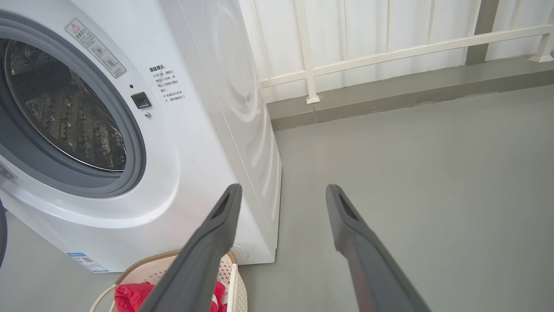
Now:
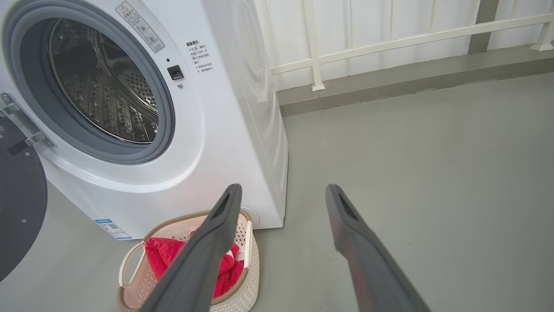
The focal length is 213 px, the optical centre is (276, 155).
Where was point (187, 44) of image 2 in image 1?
[150, 69]
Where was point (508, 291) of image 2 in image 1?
out of view
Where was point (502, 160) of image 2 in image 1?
[510, 183]
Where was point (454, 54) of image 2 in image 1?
[452, 65]
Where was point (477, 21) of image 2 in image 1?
[475, 32]
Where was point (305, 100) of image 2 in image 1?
[299, 114]
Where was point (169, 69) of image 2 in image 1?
[134, 97]
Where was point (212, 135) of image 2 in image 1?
[188, 170]
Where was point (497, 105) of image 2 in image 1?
[501, 120]
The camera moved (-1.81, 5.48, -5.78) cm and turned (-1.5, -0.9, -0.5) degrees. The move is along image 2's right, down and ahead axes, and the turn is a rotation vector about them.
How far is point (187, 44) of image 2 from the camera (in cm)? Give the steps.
Same point in image 1: (150, 69)
Lens distortion: small
Without the rotation = (150, 69) rotated by (1.5, 0.9, 0.5) degrees = (154, 62)
Parallax in x = 154 − 187 = -33 px
Pixels from centre = 154 − 276 = -122 px
Depth = (focal length × move right − pixels from centre × move ahead) / parallax = (213 × (-1.81) − (-122) × (-5.78)) / (-33) = (-385.53 − 705.16) / (-33) = -1090.69 / (-33) = 33.1 cm
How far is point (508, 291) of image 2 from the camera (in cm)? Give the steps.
Same point in image 1: out of view, so can't triangulate
Depth by eye ≈ 37.1 cm
